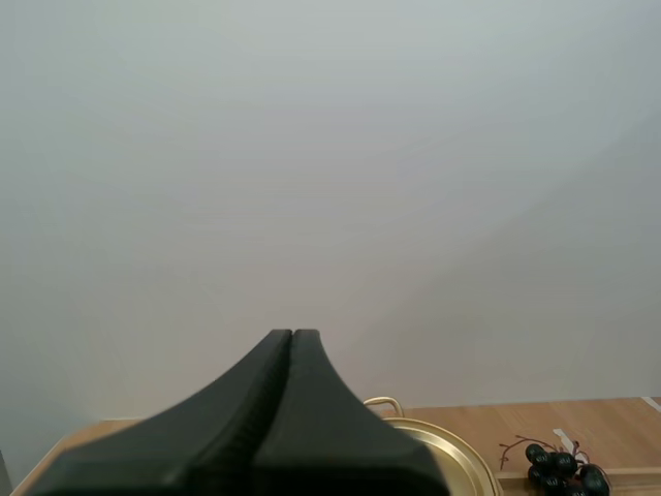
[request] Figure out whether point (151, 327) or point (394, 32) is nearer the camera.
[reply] Point (394, 32)
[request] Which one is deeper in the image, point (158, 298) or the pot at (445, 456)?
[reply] Point (158, 298)
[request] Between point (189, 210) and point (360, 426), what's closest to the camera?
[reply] Point (360, 426)
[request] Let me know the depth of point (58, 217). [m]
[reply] 0.485 m
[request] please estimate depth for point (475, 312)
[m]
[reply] 0.542 m
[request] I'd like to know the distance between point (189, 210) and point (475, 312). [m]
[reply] 0.394 m
